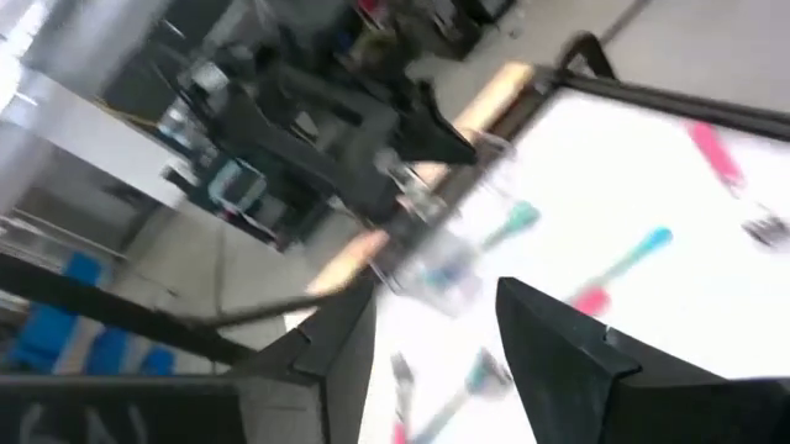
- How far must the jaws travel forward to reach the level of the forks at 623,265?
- Roughly 311 millimetres ahead of the tips.
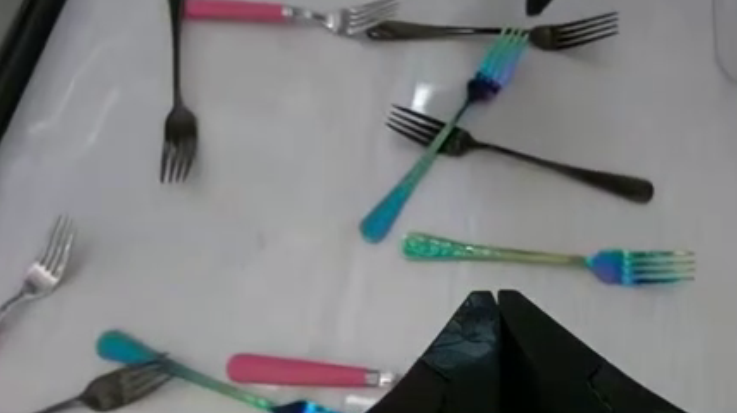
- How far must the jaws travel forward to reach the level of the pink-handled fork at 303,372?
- Roughly 225 millimetres ahead of the tips.
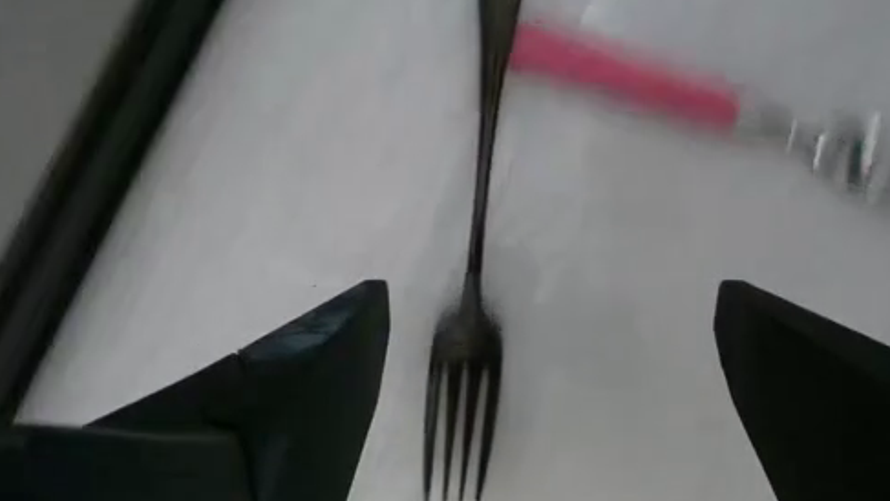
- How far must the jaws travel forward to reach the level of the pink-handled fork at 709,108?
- Roughly 123 millimetres ahead of the tips.
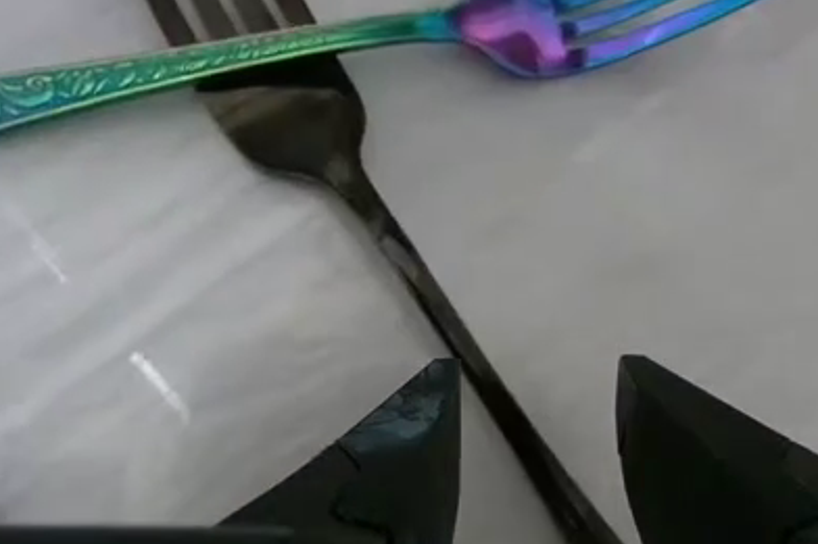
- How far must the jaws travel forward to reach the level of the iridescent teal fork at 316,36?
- Roughly 35 millimetres ahead of the tips.
